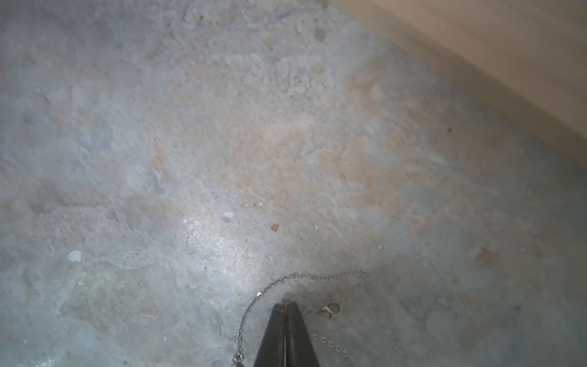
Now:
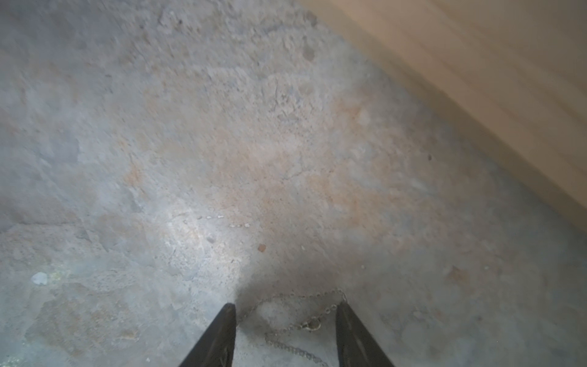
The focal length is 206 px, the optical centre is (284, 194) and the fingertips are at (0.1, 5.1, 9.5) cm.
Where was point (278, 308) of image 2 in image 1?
[291, 290]
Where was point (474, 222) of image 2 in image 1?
[504, 198]
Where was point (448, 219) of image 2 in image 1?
[474, 195]
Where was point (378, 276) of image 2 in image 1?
[397, 257]
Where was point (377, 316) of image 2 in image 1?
[396, 302]
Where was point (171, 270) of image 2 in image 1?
[188, 249]
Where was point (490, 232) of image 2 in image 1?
[525, 209]
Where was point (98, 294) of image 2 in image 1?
[123, 272]
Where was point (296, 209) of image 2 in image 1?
[309, 187]
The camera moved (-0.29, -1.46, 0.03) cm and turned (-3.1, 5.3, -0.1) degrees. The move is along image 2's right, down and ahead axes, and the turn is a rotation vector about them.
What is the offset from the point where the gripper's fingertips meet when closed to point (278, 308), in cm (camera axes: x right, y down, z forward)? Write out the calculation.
Match in image 1: (291, 290)
Lens distortion: small
Corrected for the turn = (291, 290) rotated by (3.1, -5.3, 0.1) degrees = (272, 277)
Parallax in y = 277 - 308 = -31 px
Pixels from centre = 277 - 194 = 83 px
Depth = (focal length * move down - pixels from centre * move ahead) / parallax = (206 * (-1.46) - 83 * 0.03) / (-31) = (-300.76 - 2.49) / (-31) = -303.25 / (-31) = 9.8 cm
Right of the camera: about -0.3 cm
Down from the camera: about 5.0 cm
From the fingertips = (right, down, depth) - fingertips = (-0.3, 5.0, 9.8) - (0.1, 5.1, 9.5) = (-0.4, -0.1, 0.3) cm
Between the fingers? yes
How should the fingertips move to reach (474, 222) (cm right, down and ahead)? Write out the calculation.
Match in image 1: (504, 198)
Lens distortion: small
Corrected for the turn = (504, 198) rotated by (3.1, -5.3, 0.1) degrees = (467, 187)
Parallax in y = 187 - 222 = -35 px
Pixels from centre = 187 - 194 = -7 px
Depth = (focal length * move down - pixels from centre * move ahead) / parallax = (206 * (-1.46) - (-7) * 0.03) / (-35) = (-300.76 - (-0.21)) / (-35) = -300.55 / (-35) = 8.6 cm
Right of the camera = (x - centre x) * depth / focal length = (474 - 284) * 8.6 / 206 = 7.9 cm
Down from the camera = (y - centre y) * depth / focal length = (222 - 194) * 8.6 / 206 = 1.2 cm
From the fingertips = (right, down, depth) - fingertips = (7.9, 1.2, 8.6) - (0.1, 5.1, 9.5) = (7.8, -3.9, -0.9) cm
Between the fingers? no
